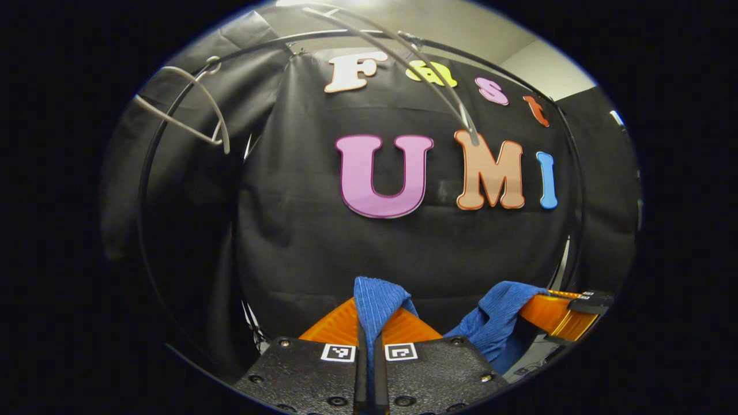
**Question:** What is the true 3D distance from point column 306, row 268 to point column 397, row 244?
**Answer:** My estimate is 29.8 cm.

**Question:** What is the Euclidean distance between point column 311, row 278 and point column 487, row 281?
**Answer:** roughly 60.7 cm

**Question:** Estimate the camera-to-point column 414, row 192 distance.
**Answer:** Roughly 55.6 cm from the viewpoint.

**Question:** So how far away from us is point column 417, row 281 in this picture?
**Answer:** That's 53.7 cm.

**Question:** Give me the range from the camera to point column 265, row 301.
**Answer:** 48.0 cm, roughly.

